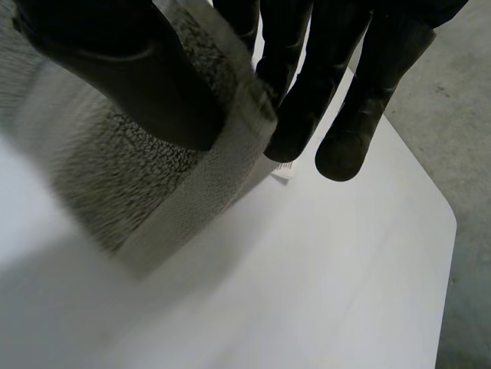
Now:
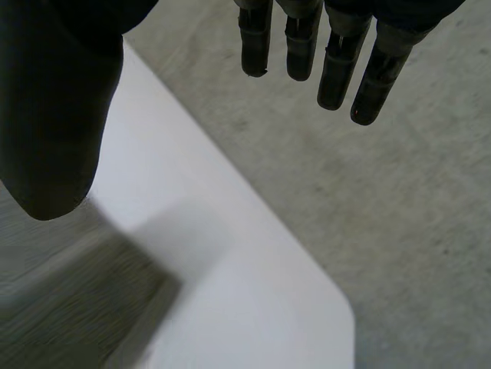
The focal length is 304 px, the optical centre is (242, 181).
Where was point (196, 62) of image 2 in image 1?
out of view
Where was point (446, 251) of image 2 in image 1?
out of view
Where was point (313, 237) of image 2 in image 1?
[424, 142]
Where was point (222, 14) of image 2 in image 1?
out of view
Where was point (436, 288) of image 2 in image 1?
out of view
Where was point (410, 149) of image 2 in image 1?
out of view
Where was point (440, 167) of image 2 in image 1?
out of view
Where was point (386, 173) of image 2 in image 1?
out of view
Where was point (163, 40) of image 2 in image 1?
out of view
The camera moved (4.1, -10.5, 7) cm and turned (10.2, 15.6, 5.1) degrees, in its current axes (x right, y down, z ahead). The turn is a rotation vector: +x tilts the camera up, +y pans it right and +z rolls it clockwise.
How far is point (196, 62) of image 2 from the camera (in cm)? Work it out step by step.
Same point in image 1: out of view, so can't triangulate
Depth ≈ 62.1 cm
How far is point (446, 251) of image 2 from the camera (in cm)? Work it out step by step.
Same point in image 1: out of view, so can't triangulate
Depth ≈ 54.8 cm
